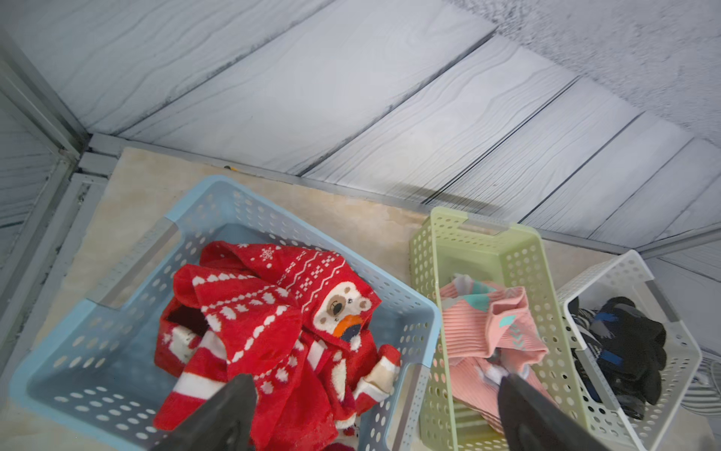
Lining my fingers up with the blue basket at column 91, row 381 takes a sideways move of 24.0 cm to the left.
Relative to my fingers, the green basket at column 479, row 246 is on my right.
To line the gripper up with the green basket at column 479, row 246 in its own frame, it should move 19.1 cm to the right and 12.1 cm down.
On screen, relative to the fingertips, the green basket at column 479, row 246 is higher.
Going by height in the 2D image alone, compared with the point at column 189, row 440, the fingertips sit higher.
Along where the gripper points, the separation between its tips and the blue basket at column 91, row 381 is 8.0 cm.
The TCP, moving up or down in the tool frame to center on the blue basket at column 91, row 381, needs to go 11.2 cm down.
